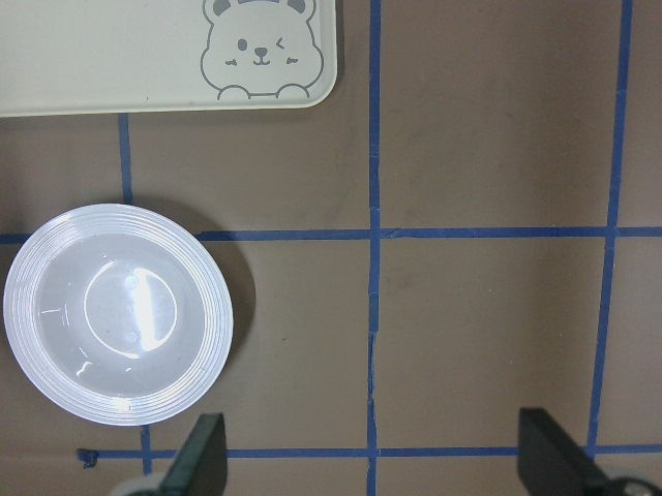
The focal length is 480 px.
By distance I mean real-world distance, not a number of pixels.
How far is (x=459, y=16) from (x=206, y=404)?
0.47 meters

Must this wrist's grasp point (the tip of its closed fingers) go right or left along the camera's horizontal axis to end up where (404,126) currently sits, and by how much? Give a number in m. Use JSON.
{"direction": "right", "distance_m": 0.055}

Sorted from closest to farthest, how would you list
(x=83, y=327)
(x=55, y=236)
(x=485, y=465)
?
(x=55, y=236) < (x=83, y=327) < (x=485, y=465)

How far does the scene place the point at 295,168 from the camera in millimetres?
469

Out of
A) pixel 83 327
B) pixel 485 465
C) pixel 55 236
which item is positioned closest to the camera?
pixel 55 236

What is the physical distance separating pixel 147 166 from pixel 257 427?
29.4cm

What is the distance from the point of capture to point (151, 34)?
44.6cm

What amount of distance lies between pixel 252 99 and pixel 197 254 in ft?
0.51

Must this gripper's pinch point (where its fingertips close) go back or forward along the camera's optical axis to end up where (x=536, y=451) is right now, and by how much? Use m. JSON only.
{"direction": "back", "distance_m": 0.026}

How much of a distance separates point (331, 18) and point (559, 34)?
21.5 cm

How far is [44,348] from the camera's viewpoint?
0.47 metres

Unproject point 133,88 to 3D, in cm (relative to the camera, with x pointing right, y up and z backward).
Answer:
(-19.3, 14.9, -45.4)

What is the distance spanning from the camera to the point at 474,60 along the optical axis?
1.484ft

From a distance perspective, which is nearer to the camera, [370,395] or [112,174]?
[112,174]

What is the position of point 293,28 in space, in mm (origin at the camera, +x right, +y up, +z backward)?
(-41, 201, -444)

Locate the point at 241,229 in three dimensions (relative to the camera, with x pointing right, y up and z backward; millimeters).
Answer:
(-96, 15, -479)

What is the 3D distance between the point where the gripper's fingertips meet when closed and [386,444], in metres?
0.39

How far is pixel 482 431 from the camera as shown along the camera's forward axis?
514 millimetres

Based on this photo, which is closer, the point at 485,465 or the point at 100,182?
the point at 100,182

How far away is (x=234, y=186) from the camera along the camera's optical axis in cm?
47.2

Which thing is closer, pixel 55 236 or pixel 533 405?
pixel 55 236

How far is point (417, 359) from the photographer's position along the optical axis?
1.643 feet

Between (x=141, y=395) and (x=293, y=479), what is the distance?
0.19 metres

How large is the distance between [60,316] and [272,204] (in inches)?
9.53

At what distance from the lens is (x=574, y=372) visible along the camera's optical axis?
50.4cm

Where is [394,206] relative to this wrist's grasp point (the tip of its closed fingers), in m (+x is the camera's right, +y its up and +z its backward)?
(0.046, 0.098, -0.315)

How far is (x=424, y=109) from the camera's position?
460mm
